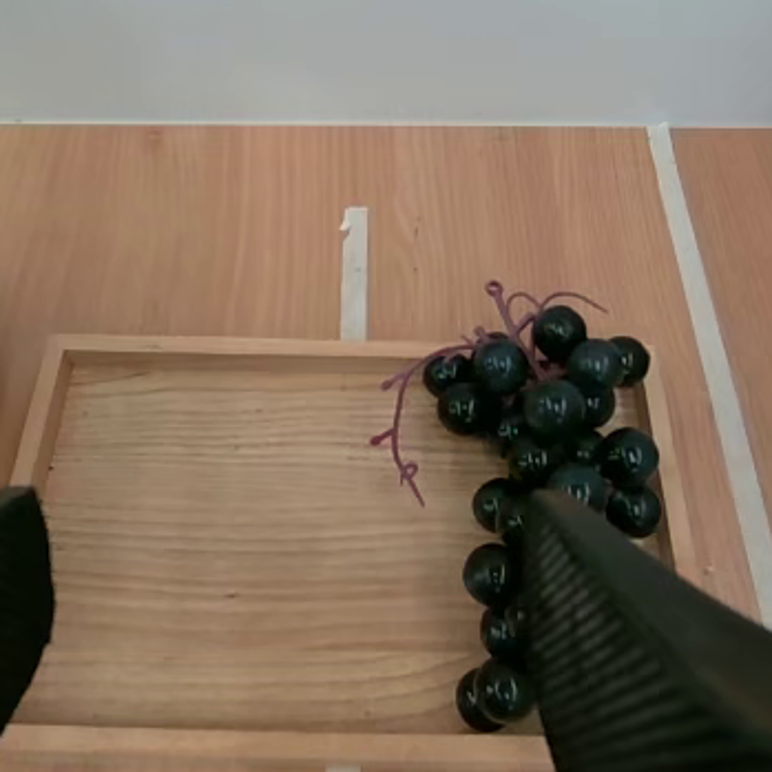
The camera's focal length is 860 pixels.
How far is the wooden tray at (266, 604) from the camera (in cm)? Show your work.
Physical size ~ 15.7 cm
Opposite edges: (274, 759), (285, 341)
Size in pixels = sqrt((285 - 274)**2 + (759 - 341)**2) = 418 px
Depth = focal length * physical size / size in pixels = 860 * 15.7 / 418 = 32.3 cm
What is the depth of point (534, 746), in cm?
28.0
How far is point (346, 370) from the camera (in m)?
0.371
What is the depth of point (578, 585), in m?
0.094
